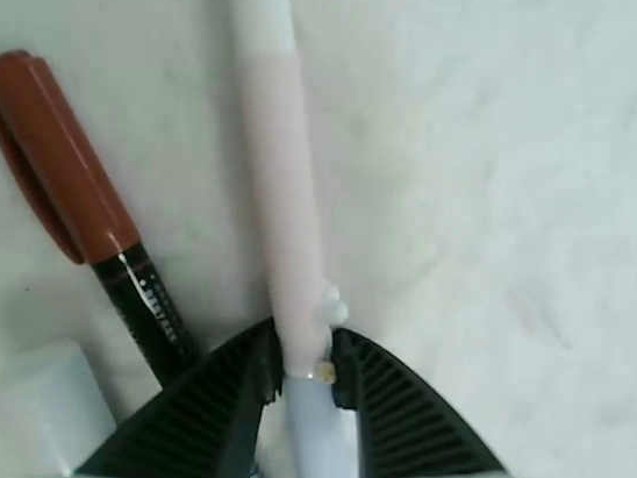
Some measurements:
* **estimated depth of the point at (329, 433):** 12.9 cm
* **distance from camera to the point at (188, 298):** 13.0 cm
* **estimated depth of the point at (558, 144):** 11.9 cm
